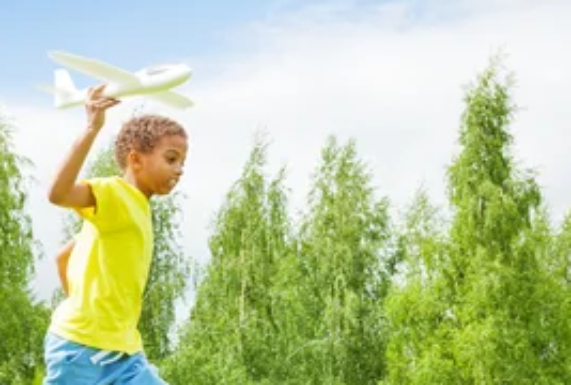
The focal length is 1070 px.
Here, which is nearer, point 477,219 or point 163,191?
point 163,191

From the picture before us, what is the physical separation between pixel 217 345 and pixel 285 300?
11.3 ft

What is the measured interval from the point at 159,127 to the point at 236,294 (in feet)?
99.2

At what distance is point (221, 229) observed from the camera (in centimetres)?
3666

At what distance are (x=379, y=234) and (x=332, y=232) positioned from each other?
200 cm

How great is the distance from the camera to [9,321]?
3348 cm

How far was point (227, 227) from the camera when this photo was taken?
3666 cm

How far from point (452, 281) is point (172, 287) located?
10907mm

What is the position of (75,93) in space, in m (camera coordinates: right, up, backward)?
(-1.18, 0.56, -5.99)

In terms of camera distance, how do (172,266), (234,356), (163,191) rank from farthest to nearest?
1. (172,266)
2. (234,356)
3. (163,191)

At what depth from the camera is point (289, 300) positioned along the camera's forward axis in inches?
1378

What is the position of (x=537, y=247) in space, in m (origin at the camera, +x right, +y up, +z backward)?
(7.59, -1.69, -33.75)

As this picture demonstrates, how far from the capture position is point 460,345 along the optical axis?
104 ft

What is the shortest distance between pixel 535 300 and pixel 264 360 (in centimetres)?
824

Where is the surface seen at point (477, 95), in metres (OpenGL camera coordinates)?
(5.99, 3.03, -35.12)

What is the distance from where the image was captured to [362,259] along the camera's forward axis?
126ft

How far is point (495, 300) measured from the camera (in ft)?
106

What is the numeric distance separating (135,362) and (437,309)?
28499 millimetres

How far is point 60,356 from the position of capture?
5286 mm

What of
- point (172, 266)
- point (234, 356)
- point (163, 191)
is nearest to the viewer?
point (163, 191)

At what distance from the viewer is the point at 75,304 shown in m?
5.39

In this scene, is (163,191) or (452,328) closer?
(163,191)
